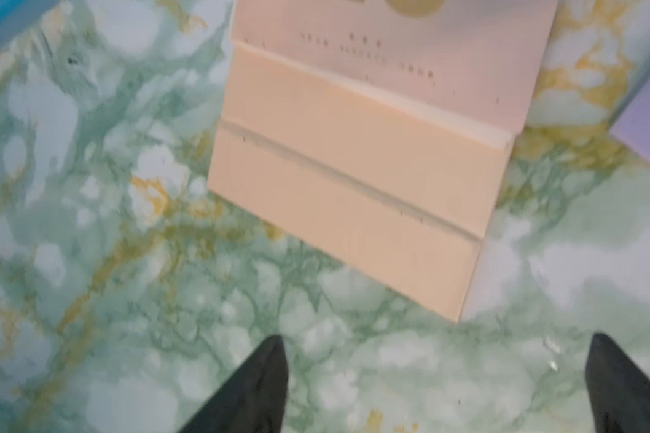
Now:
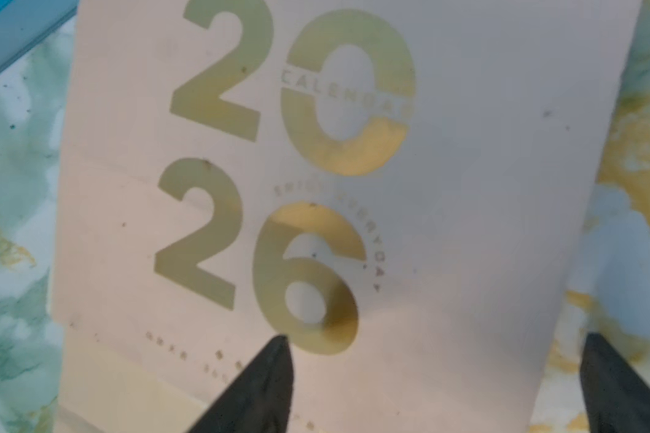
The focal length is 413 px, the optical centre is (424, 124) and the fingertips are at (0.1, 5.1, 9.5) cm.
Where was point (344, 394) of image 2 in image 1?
[435, 39]
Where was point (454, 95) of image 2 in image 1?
out of view
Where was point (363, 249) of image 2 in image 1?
out of view
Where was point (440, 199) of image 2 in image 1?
out of view
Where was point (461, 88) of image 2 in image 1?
out of view
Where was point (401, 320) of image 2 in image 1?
out of view
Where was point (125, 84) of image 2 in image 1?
out of view
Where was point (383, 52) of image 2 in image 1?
out of view
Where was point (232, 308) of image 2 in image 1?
[363, 0]
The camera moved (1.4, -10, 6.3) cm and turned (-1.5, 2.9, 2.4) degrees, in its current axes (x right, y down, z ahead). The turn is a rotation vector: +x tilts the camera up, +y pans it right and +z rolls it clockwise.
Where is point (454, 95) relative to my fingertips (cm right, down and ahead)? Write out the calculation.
In image 1: out of view, so can't triangulate
Depth: about 9.4 cm
Right of the camera = (x - centre x) * depth / focal length = (454 - 424) * 9.4 / 413 = 0.7 cm
Down from the camera = (y - centre y) * depth / focal length = (95 - 124) * 9.4 / 413 = -0.7 cm
Offset = (right, down, depth) - fingertips = (0.7, -0.7, 9.4) - (0.1, 5.1, 9.5) = (0.6, -5.8, -0.1) cm
Between the fingers? no
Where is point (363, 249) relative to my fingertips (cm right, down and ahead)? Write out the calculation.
In image 1: out of view, so can't triangulate
Depth: about 10.3 cm
Right of the camera: about -1.5 cm
Down from the camera: about 2.9 cm
Offset = (right, down, depth) - fingertips = (-1.5, 2.9, 10.3) - (0.1, 5.1, 9.5) = (-1.6, -2.2, 0.8) cm
Between the fingers? no
